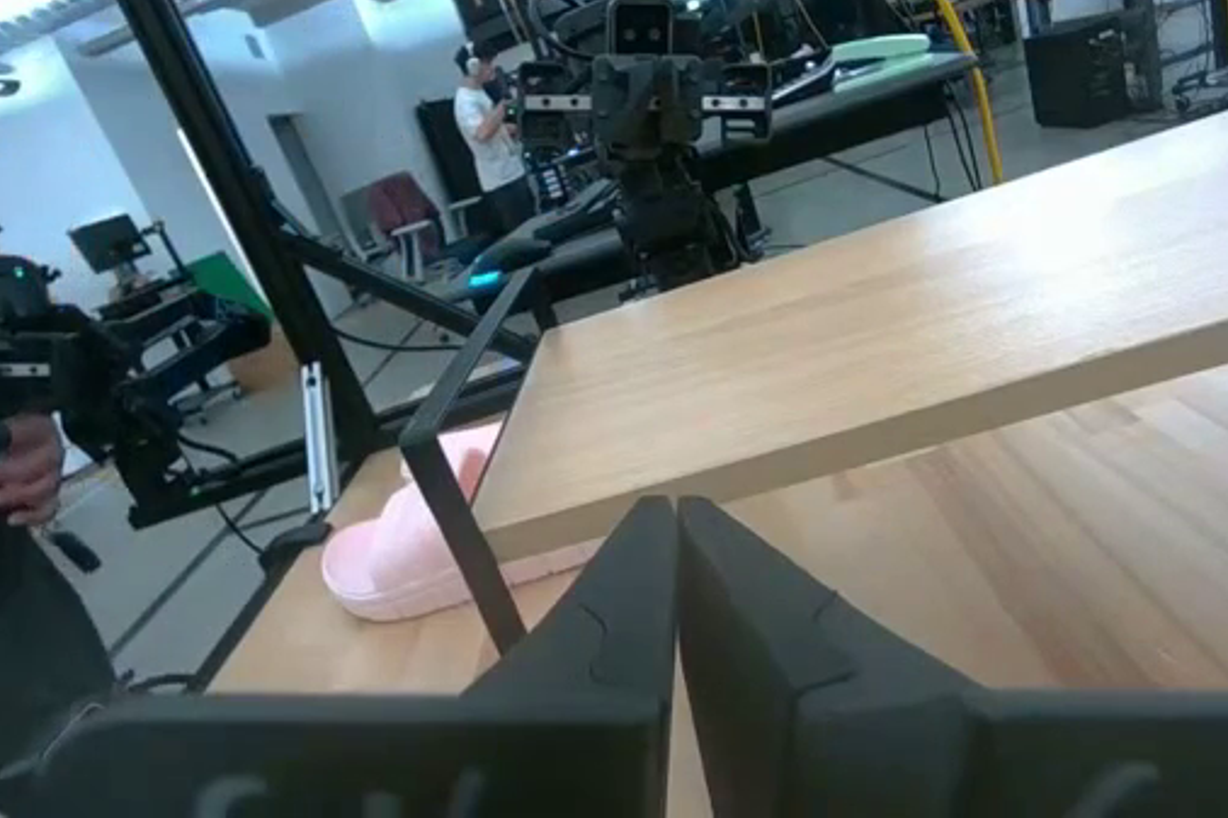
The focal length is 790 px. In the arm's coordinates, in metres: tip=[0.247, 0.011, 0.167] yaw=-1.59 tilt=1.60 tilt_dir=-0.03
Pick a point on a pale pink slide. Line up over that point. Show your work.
Pale pink slide: pixel (389, 571)
Going straight down, the gripper lands at: (772, 744)
Offset right in the picture ≈ -0.213 m
Offset up in the picture ≈ 0.326 m
Picture right, in the arm's axes = (cos(yaw), sin(yaw)) = (cos(-1.59), sin(-1.59)) = (-0.019, -1.000)
Picture up, in the arm's axes = (-sin(yaw), cos(yaw)) = (1.000, -0.019)
Move = offset right * picture right + offset up * picture up = -0.213 * (-0.019, -1.000) + 0.326 * (1.000, -0.019) = (0.330, 0.207) m
Target = tip + move = (0.247, 0.011) + (0.330, 0.207) = (0.577, 0.218) m
Distance to move = sqrt(0.330^2 + 0.207^2) = 0.390 m
Lined up to begin with (within 0.02 m)? 0.390 >= 0.02, so no
